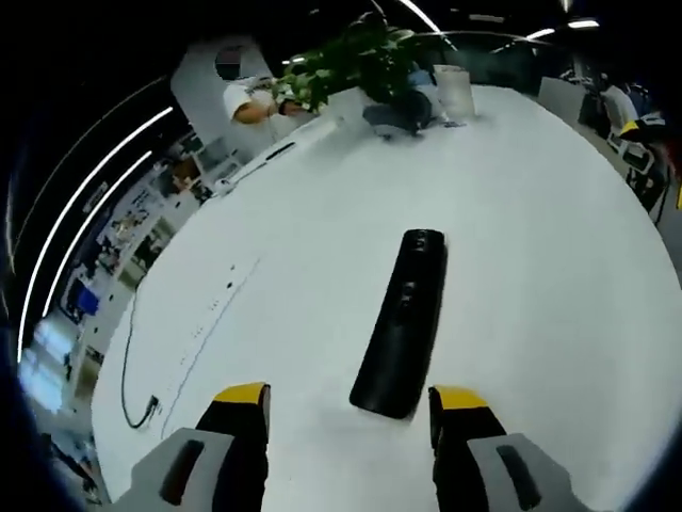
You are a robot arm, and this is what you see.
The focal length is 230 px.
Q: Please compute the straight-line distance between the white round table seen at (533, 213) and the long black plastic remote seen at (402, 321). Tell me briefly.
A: About 0.185 metres, straight-line.
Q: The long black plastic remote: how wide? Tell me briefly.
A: Best guess: 0.043 metres.
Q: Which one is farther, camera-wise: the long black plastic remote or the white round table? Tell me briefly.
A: The white round table.
